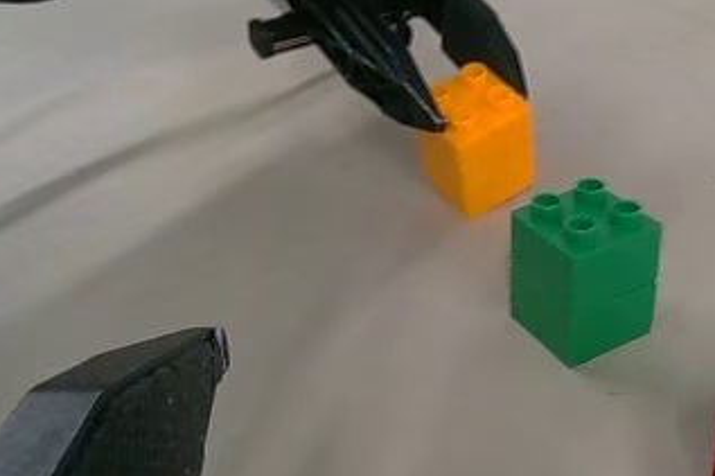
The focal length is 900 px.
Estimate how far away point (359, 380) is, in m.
0.25
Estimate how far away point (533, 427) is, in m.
0.23
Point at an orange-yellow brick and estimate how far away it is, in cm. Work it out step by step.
Position in the image: (477, 161)
Opposite edges: (440, 84), (514, 194)
Size in the image = sqrt((514 - 440)**2 + (194 - 84)**2) = 133 px
Actual size ~ 4.7 cm
Distance = focal length * actual size / size in the image = 900 * 4.7 / 133 = 31.8 cm
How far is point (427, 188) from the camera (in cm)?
33.6
